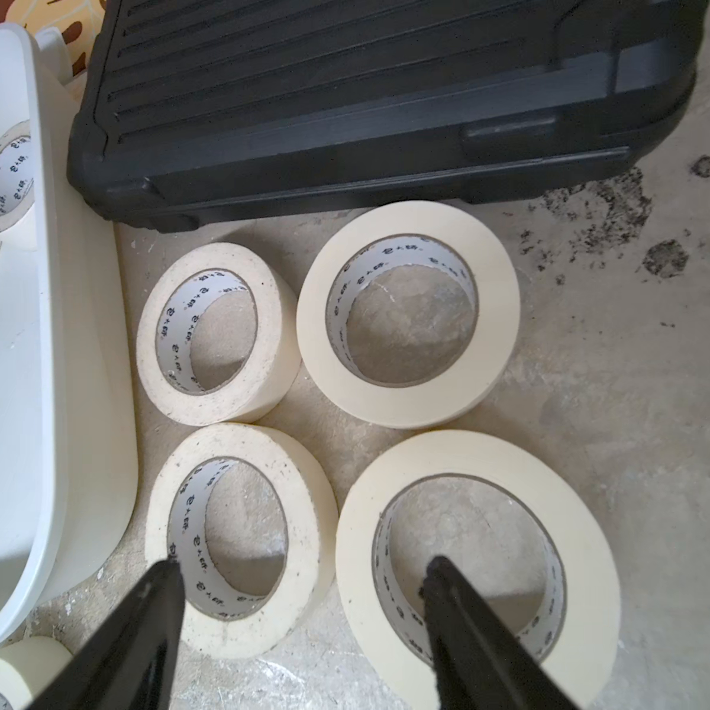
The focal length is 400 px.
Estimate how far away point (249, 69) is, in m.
0.23
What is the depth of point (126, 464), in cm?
27.7
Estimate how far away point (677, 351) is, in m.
0.19
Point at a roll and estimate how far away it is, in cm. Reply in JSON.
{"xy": [235, 625], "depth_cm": 21.5}
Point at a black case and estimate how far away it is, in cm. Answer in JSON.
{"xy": [258, 107], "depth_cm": 22.8}
